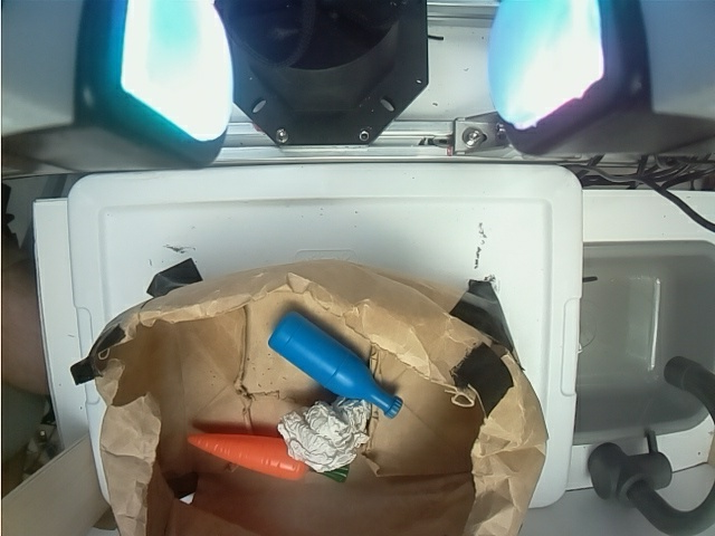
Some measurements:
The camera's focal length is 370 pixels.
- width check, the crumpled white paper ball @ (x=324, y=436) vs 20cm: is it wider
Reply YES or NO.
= NO
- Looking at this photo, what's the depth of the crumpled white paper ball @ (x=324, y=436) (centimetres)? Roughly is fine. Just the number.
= 26
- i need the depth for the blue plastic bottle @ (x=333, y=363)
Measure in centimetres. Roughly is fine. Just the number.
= 27
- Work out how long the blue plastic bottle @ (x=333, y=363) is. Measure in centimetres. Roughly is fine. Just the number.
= 11
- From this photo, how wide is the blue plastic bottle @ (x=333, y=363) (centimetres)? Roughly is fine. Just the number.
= 3
